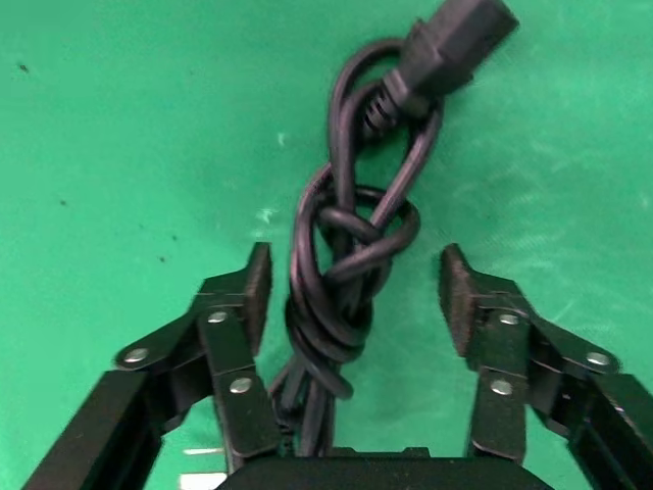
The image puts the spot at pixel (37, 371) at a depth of 21.4 cm.
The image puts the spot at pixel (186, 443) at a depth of 22.9 cm.
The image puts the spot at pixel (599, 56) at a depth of 16.5 cm.
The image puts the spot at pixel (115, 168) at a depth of 18.4 cm.
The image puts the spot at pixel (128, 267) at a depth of 19.9 cm.
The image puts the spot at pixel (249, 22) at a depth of 16.9 cm.
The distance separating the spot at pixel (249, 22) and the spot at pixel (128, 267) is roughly 11.6 cm.
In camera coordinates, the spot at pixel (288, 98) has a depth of 17.6 cm.
